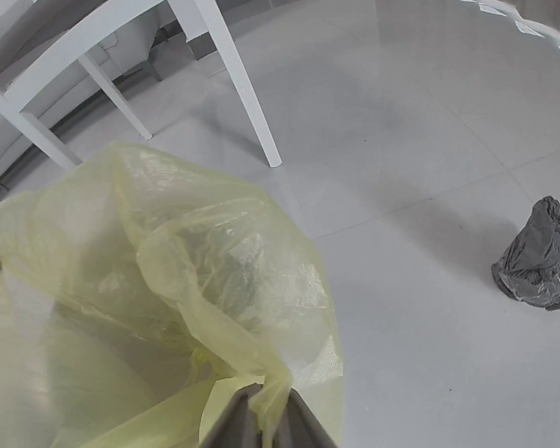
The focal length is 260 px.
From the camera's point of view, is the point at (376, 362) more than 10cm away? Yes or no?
Yes

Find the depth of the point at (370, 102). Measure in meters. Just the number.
0.584

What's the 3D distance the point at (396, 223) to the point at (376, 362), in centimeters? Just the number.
21.5

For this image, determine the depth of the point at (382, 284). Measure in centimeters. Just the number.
36.4

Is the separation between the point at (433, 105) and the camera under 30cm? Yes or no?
No

